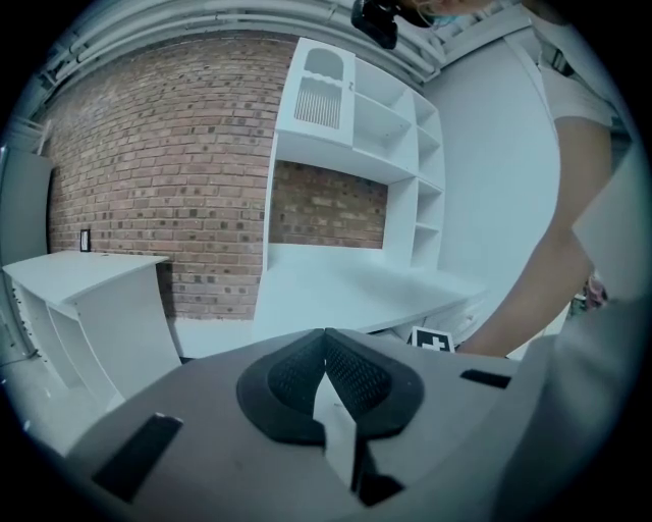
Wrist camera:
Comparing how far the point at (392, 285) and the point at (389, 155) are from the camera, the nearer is the point at (392, 285).
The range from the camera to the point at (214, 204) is 0.666 m.
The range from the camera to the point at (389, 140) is 0.806 m.
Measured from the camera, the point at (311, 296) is 0.337 m away.
